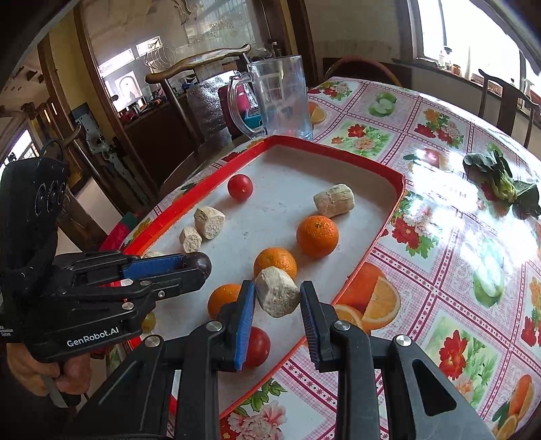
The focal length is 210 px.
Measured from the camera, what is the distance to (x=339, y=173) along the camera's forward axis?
241 millimetres

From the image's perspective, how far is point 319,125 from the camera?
13.52 inches

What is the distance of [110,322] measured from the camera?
71 mm

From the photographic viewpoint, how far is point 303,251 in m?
0.178

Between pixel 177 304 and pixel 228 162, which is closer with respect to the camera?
pixel 177 304

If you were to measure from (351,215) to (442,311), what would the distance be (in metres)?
0.131

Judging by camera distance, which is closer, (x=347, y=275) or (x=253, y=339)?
(x=253, y=339)

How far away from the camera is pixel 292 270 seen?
15.7 centimetres

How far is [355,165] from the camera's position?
23.0cm

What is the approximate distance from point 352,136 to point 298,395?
35.5 cm

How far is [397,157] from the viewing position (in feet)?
0.833

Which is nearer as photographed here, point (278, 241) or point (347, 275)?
point (347, 275)

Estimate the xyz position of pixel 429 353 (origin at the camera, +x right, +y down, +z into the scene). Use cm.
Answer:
(11.9, 9.3, 10.7)

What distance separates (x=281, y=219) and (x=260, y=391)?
6.49 inches

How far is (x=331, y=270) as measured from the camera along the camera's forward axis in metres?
0.172

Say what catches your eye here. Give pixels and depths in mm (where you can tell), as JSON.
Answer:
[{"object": "fruit-print tablecloth", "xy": [456, 244]}, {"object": "oranges", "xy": [275, 261]}, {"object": "beige chunk", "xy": [277, 291], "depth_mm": 111}]

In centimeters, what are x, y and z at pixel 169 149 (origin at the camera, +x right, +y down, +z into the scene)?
(-60.7, -47.5, 101.0)

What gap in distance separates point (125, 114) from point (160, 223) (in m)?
1.191
